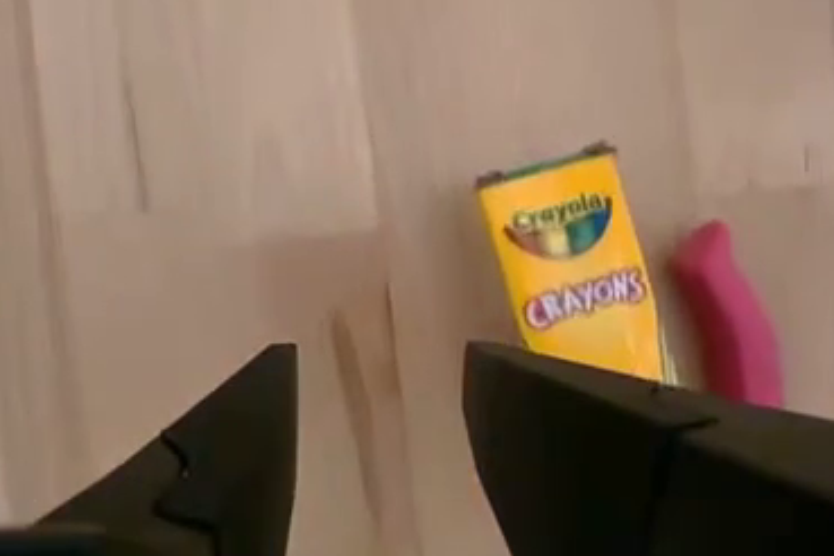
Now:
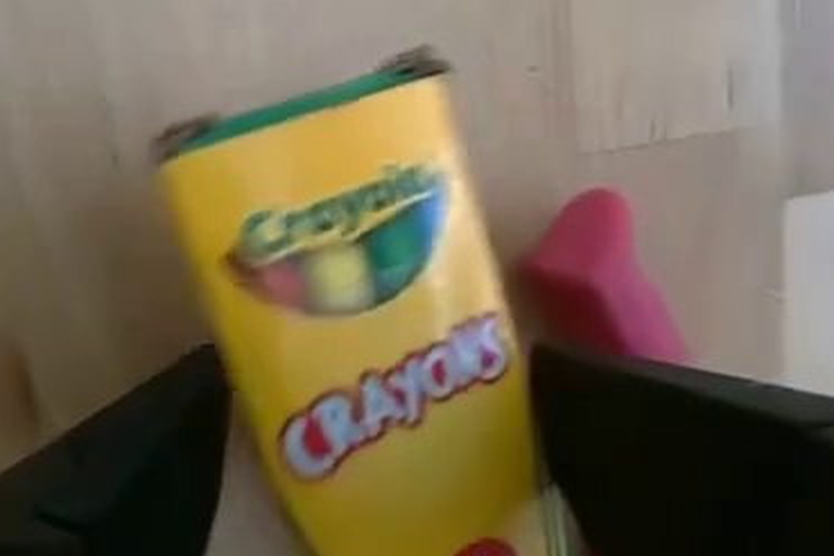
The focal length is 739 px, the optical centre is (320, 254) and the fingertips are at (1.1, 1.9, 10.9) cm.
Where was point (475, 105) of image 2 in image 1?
[631, 170]
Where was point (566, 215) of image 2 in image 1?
[693, 235]
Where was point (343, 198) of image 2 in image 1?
[559, 207]
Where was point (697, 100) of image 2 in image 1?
[781, 166]
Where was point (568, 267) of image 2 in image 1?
[689, 262]
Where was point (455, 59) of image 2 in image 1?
[618, 145]
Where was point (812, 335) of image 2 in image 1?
out of view
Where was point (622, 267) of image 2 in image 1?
[722, 262]
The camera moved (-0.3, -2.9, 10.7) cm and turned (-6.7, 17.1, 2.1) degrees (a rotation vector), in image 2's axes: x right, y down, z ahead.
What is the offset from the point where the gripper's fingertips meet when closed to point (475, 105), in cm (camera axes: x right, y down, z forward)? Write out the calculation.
Match in image 1: (631, 170)
Lens distortion: small
Corrected for the turn = (631, 170) rotated by (6.7, -17.1, -2.1) degrees = (393, 83)
Disparity in x = 393 − 475 = -82 px
Pixels from centre = 393 − 320 = 73 px
Depth = (focal length × move right − pixels from centre × move ahead) / disparity = (739 × (-0.3) − 73 × 10.7) / (-82) = (-221.7 − 781.1) / (-82) = -1002.8 / (-82) = 12.2 cm
Right of the camera = (x − centre x) × depth / focal length = (475 − 320) × 12.2 / 739 = 2.6 cm
Down from the camera = (y − centre y) × depth / focal length = (105 − 254) × 12.2 / 739 = -2.5 cm
From the fingertips = (right, down, depth) − fingertips = (2.6, -2.5, 12.2) − (1.1, 1.9, 10.9) = (1.5, -4.4, 1.3) cm
Between the fingers? no
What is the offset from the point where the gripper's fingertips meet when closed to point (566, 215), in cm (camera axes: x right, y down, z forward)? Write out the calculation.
Match in image 1: (693, 235)
Lens distortion: small
Corrected for the turn = (693, 235) rotated by (6.7, -17.1, -2.1) degrees = (446, 145)
Disparity in x = 446 − 566 = -120 px
Pixels from centre = 446 − 320 = 126 px
Depth = (focal length × move right − pixels from centre × move ahead) / disparity = (739 × (-0.3) − 126 × 10.7) / (-120) = (-221.7 − 1348.2) / (-120) = -1569.9 / (-120) = 13.1 cm
Right of the camera = (x − centre x) × depth / focal length = (566 − 320) × 13.1 / 739 = 4.4 cm
Down from the camera = (y − centre y) × depth / focal length = (215 − 254) × 13.1 / 739 = -0.7 cm
From the fingertips = (right, down, depth) − fingertips = (4.4, -0.7, 13.1) − (1.1, 1.9, 10.9) = (3.3, -2.6, 2.2) cm
Between the fingers? no
